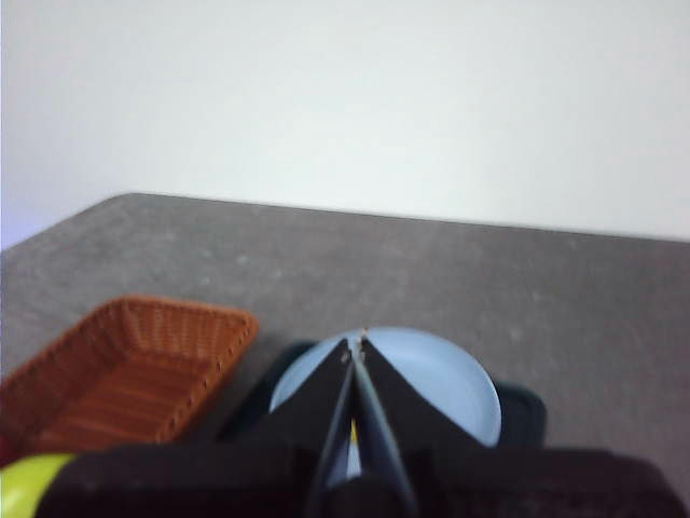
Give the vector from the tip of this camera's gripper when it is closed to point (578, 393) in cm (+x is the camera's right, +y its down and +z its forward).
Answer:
(21.0, 9.8, 33.5)

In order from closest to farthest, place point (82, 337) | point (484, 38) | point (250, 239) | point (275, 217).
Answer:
point (82, 337) → point (484, 38) → point (250, 239) → point (275, 217)

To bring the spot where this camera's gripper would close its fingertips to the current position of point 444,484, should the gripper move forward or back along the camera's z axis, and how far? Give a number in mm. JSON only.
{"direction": "back", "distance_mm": 70}

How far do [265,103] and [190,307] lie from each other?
1.424 feet

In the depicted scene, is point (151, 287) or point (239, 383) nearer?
point (239, 383)

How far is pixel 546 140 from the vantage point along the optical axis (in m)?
0.687

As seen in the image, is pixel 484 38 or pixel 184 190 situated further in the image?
pixel 184 190

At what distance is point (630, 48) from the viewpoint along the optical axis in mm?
601

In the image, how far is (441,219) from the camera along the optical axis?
801 mm

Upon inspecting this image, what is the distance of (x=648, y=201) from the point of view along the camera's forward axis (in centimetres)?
67.7

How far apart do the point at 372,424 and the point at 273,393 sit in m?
0.403

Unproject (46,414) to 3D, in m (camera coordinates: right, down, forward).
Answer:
(-0.290, 0.149, 0.461)

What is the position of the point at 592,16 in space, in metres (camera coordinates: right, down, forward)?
(0.294, -0.296, 0.600)

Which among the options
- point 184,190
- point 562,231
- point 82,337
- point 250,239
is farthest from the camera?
point 184,190

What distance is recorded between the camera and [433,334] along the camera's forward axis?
0.549m

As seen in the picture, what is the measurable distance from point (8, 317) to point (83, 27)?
1.780 ft

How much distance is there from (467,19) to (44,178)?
0.958 metres

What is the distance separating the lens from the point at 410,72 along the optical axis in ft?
2.334

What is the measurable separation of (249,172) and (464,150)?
0.394 meters

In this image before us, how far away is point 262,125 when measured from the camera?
842 mm

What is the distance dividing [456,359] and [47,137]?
3.263 ft

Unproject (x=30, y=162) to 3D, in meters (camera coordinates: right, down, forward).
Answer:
(-0.714, -0.210, 1.079)

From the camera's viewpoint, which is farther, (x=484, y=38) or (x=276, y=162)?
(x=276, y=162)

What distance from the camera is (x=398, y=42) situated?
0.698 metres

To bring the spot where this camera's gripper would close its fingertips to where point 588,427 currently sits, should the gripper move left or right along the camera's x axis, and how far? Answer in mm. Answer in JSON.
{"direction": "right", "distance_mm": 202}

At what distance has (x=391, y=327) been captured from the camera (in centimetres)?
56.6

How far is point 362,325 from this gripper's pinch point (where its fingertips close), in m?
0.452
